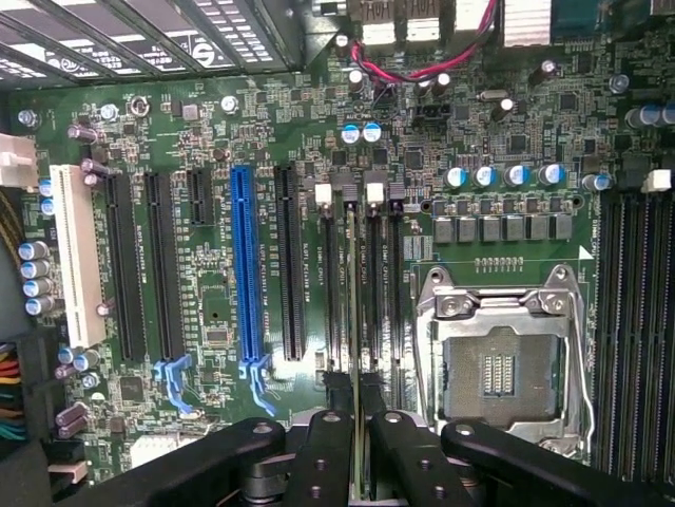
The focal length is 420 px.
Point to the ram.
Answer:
(355,449)

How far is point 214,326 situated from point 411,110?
138 millimetres

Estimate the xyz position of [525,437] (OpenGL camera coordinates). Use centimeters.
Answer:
(9.0, -8.5, -19.5)

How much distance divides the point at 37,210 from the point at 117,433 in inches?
4.78

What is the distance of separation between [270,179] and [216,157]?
0.027 meters

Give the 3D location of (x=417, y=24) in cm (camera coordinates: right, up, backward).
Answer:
(3.3, 9.4, -16.6)

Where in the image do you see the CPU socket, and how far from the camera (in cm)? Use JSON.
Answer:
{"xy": [495, 365], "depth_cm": 19.4}

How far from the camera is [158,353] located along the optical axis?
209 millimetres

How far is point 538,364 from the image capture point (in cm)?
19.2

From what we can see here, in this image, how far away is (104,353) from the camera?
21.2 centimetres

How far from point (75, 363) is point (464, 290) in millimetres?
193

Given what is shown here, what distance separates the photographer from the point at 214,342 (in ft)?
0.677

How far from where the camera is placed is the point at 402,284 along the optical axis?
0.194 metres

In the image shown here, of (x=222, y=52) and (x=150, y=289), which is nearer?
(x=222, y=52)

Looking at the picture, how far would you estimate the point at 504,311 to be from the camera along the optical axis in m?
0.186

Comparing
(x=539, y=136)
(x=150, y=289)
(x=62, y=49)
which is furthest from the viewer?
(x=150, y=289)

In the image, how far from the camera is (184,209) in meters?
0.200

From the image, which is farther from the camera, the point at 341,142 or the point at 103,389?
the point at 103,389

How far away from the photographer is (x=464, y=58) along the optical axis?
170 millimetres
